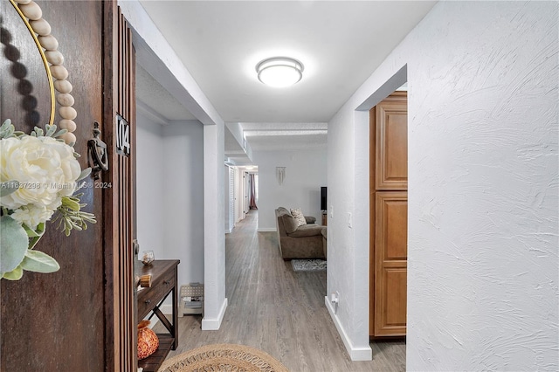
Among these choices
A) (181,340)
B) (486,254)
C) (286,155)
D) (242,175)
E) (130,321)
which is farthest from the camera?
(242,175)

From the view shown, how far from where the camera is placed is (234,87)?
198 centimetres

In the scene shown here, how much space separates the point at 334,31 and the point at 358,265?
67.2 inches

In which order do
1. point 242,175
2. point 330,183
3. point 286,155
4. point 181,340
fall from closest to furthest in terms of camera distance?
point 181,340 → point 330,183 → point 286,155 → point 242,175

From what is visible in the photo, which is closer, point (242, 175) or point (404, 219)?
point (404, 219)

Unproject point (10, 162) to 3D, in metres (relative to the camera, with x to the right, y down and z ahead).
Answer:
(-0.36, -0.03, 0.34)

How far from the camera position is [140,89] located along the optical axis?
210 centimetres

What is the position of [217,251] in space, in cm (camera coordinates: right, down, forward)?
(-66, 69, 266)

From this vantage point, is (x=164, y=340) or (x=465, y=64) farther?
(x=164, y=340)

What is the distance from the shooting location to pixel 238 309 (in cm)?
302

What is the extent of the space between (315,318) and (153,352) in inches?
66.9

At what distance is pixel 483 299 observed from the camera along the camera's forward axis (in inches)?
32.5

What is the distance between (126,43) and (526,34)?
51.1 inches

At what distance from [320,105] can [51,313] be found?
2.31 m

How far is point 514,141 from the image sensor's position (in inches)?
28.5

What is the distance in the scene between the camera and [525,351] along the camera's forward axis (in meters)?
0.70

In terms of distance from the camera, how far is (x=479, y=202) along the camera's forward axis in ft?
2.77

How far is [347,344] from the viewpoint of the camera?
2.27 m

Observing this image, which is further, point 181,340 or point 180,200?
point 180,200

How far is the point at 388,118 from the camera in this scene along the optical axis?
229cm

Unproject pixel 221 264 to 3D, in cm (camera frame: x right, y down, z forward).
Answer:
(-66, 89, 288)

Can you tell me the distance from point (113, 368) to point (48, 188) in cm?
78

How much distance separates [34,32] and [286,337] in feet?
8.92
